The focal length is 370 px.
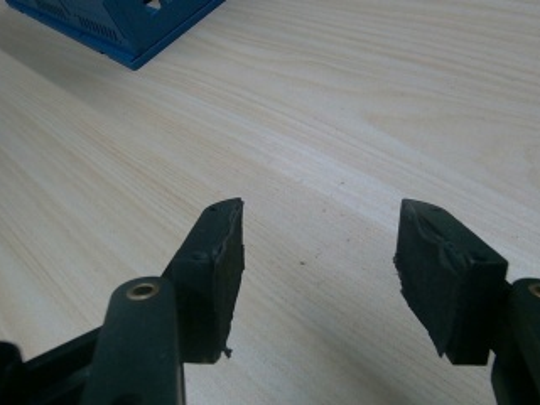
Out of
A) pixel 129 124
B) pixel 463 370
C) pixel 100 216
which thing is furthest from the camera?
pixel 129 124

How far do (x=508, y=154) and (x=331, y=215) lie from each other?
0.281ft

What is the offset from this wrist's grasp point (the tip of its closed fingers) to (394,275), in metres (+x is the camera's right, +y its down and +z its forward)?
(0.035, 0.023, 0.033)

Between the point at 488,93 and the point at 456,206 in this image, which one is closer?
the point at 456,206

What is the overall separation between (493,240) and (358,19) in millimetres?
175

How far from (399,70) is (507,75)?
0.06 m

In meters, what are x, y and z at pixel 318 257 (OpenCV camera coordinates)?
(0.021, 0.024, 0.158)

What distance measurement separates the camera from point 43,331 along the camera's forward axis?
17.0cm

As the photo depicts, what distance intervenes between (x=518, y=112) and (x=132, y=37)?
245mm

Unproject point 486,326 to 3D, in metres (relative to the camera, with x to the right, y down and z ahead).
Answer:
(0.042, 0.024, 0.069)

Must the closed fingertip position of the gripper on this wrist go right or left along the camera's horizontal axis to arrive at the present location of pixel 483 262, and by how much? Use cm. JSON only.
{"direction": "right", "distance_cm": 2.4}

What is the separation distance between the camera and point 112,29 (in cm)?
26.1

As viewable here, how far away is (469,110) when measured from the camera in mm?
180

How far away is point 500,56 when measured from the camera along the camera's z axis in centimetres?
19.5

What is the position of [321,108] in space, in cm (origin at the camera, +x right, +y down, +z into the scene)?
(2.9, -5.3, 20.6)

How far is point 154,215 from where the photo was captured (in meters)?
0.19

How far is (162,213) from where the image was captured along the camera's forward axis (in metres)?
0.19

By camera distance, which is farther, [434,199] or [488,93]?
[488,93]

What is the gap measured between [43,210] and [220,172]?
0.10 metres

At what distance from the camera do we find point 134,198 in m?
0.20

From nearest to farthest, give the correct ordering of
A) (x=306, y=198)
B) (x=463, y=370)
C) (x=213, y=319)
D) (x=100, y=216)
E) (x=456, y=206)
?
(x=213, y=319)
(x=463, y=370)
(x=456, y=206)
(x=306, y=198)
(x=100, y=216)

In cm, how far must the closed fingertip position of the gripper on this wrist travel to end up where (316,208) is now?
6.0

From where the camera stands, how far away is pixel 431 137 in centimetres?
17.7

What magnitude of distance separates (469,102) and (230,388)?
0.575ft

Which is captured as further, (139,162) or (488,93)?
(139,162)

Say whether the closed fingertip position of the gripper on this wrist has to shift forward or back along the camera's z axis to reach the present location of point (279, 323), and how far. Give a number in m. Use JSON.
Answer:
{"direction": "forward", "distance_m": 0.034}

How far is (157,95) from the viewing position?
249 mm
